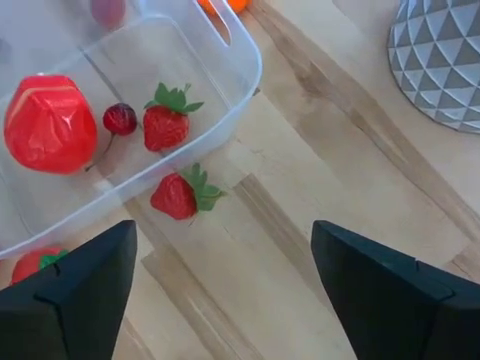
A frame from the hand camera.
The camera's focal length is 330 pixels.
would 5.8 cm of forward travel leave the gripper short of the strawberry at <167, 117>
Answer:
Yes
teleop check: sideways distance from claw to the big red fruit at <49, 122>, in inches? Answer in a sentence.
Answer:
For the fingers to line up with the big red fruit at <49, 122>, the hand should shift 4.0 in to the left.
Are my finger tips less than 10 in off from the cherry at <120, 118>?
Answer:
Yes
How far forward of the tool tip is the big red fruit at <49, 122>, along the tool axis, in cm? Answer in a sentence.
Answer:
The forward distance from the fingertips along the tool axis to the big red fruit at <49, 122> is 9.4 cm.
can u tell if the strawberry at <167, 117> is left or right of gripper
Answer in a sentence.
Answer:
In this image, the strawberry at <167, 117> sits on the gripper's left.
